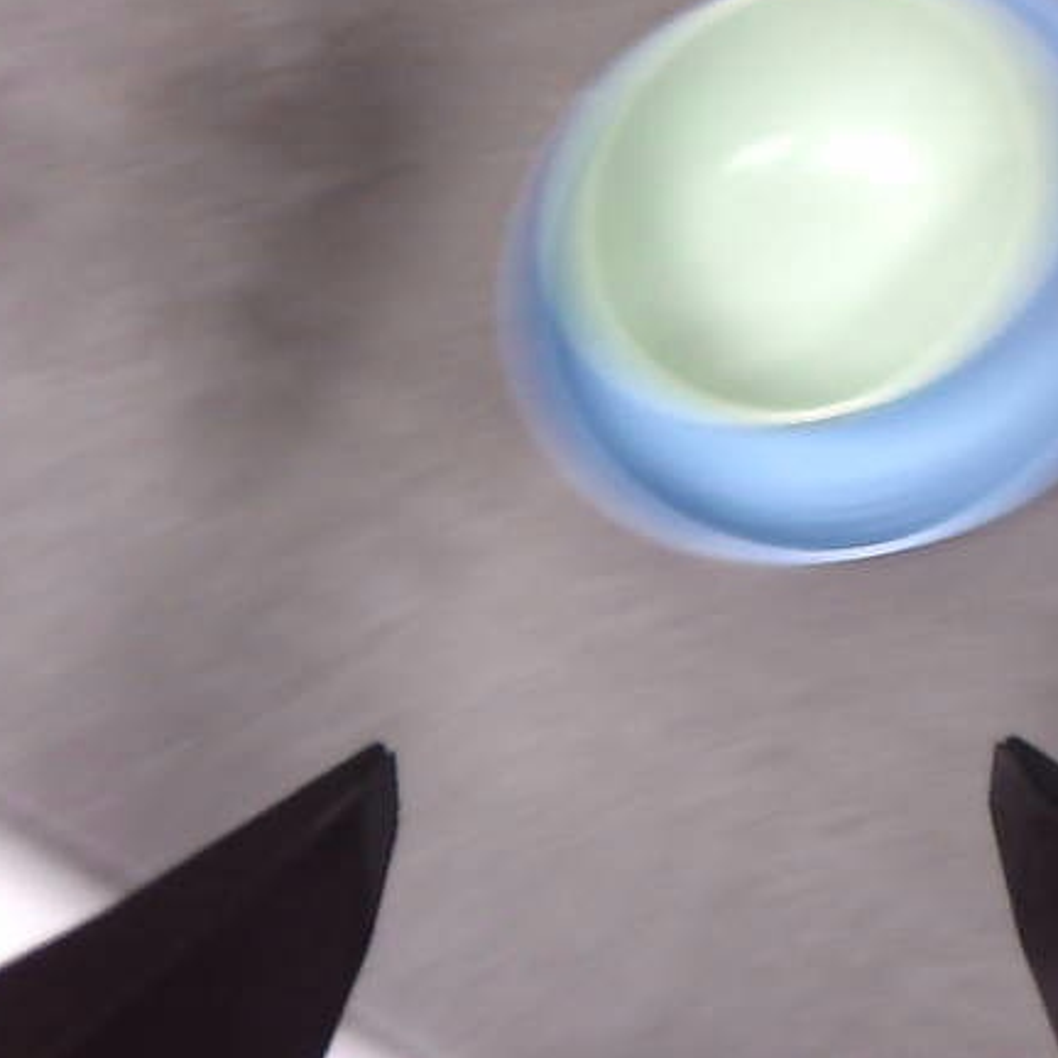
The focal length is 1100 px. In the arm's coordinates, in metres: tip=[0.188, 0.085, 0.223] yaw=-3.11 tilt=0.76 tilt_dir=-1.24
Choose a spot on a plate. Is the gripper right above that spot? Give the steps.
Plate: at (870, 481)
Spot straight below the gripper: (882, 864)
Error right in the image ≈ 0.003 m
Error up in the image ≈ 0.113 m
Image right, in the arm's axes = (cos(yaw), sin(yaw)) = (cos(-3.11), sin(-3.11)) = (-1.000, -0.032)
Image up, in the arm's axes = (-sin(yaw), cos(yaw)) = (0.032, -1.000)
Move = error right × image right + error up × image up = 0.003 × (-1.000, -0.032) + 0.113 × (0.032, -1.000) = (0.001, -0.113) m
Target = tip + move = (0.188, 0.085) + (0.001, -0.113) = (0.189, -0.028) m
Length of the move = √(0.001² + (-0.113)²) = 0.113 m
Lined up (within 0.02 m)? 0.113 ≥ 0.02, so no
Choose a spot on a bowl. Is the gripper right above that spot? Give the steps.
Bowl: at (819, 187)
Spot straight below the gripper: (882, 864)
Error right in the image ≈ -0.009 m
Error up in the image ≈ 0.216 m
Image right, in the arm's axes = (cos(yaw), sin(yaw)) = (cos(-3.11), sin(-3.11)) = (-1.000, -0.032)
Image up, in the arm's axes = (-sin(yaw), cos(yaw)) = (0.032, -1.000)
Move = error right × image right + error up × image up = -0.009 × (-1.000, -0.032) + 0.216 × (0.032, -1.000) = (0.016, -0.216) m
Target = tip + move = (0.188, 0.085) + (0.016, -0.216) = (0.204, -0.131) m
Length of the move = √(0.016² + (-0.216)²) = 0.217 m
Lined up (within 0.02 m)? 0.217 ≥ 0.02, so no
